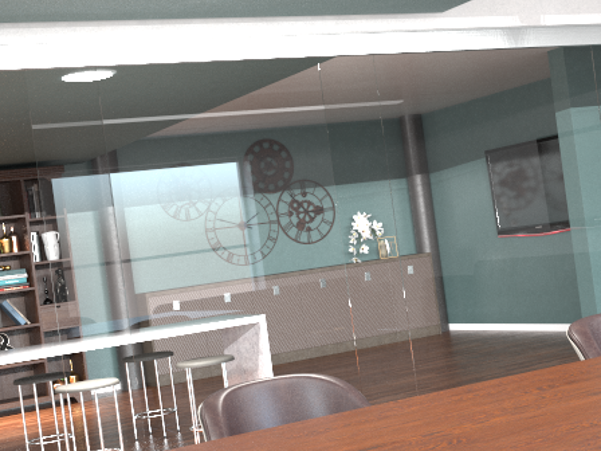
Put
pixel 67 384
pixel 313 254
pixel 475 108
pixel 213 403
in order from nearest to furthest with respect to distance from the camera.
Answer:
pixel 213 403, pixel 67 384, pixel 313 254, pixel 475 108

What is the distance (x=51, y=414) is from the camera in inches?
376

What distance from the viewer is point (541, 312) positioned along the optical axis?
5.66 m

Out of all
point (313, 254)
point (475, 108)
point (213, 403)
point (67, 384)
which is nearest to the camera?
point (213, 403)

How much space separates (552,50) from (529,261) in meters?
1.06

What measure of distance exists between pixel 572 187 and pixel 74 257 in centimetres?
248

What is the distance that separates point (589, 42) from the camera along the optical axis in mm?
5876

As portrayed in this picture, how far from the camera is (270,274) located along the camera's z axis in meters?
5.06

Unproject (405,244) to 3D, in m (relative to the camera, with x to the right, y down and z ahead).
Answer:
(0.48, 0.09, 5.35)

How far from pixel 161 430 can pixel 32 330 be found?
224 inches

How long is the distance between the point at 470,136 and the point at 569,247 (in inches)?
30.4

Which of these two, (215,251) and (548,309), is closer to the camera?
(215,251)

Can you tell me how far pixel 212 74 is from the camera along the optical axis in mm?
5007

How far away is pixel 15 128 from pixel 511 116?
3.47 metres

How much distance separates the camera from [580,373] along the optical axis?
262 cm

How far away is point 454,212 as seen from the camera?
5.48 meters

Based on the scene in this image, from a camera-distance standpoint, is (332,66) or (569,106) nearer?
(332,66)

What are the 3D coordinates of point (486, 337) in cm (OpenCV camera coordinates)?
(87, 52, 551)

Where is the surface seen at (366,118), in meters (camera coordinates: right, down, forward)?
(0.30, -0.48, 5.31)

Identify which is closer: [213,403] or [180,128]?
[213,403]

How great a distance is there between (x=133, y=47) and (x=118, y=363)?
126cm

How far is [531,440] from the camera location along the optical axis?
6.32ft

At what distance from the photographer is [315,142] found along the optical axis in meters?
5.19
